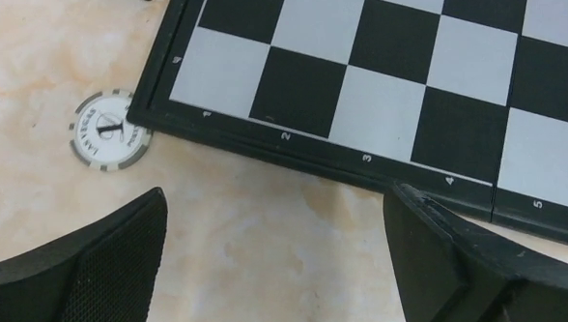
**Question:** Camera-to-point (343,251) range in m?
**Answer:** 0.190 m.

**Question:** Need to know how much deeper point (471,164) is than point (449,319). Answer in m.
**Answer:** 0.081 m.

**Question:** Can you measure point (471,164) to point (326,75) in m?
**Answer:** 0.072 m.

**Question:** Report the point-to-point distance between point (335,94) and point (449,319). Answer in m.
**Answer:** 0.109 m.

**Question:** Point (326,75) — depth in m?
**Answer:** 0.182 m.

